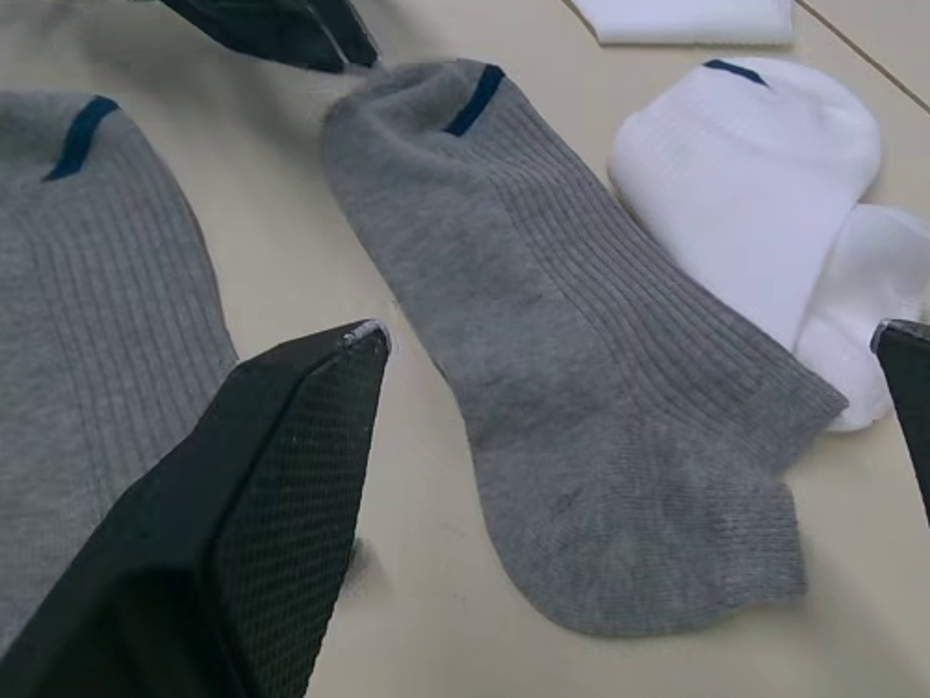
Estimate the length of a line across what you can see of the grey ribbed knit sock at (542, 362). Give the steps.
Physical span ≈ 18.7 cm
Edge pixels: (325, 154), (788, 597)
Span in the image = √((788 − 325)² + (597 − 154)²) = 641 px
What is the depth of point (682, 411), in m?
0.19
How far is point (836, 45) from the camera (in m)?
0.32
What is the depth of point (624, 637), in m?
0.16
